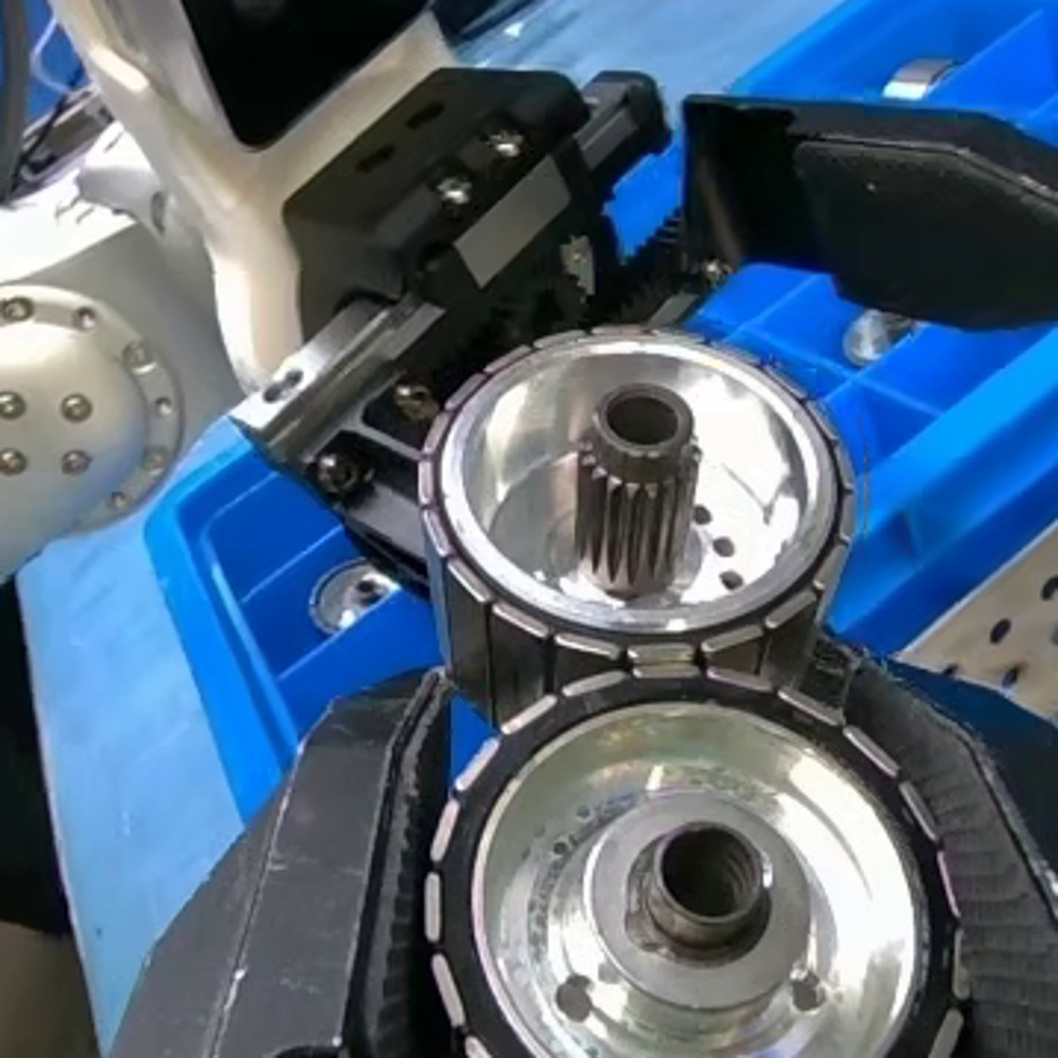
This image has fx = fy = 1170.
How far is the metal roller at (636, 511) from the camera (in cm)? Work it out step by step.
Actual size ≈ 3.5 cm
Edge pixels: (427, 543), (849, 480)
Size in pixels = sqrt((849 - 427)^2 + (543 - 480)^2) = 427 px
Depth = focal length * actual size / size in pixels = 1170 * 3.5 / 427 = 9.6 cm
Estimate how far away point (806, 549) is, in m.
0.09
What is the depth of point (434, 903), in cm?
8.0
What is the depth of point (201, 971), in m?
0.07
